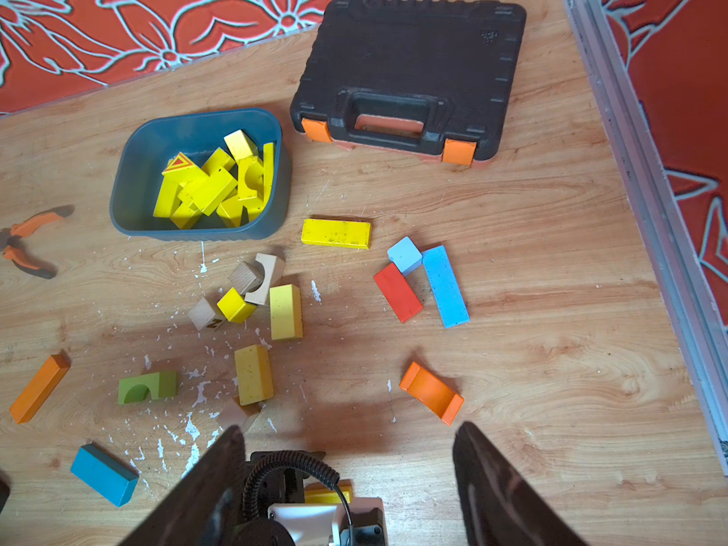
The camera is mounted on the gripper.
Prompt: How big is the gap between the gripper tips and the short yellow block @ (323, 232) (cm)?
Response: 32.2 cm.

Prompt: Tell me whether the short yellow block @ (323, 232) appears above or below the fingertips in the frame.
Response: Above.

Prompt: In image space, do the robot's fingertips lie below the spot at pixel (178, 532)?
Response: No.

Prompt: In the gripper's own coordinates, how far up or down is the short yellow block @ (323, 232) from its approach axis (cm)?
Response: Down by 5.3 cm.

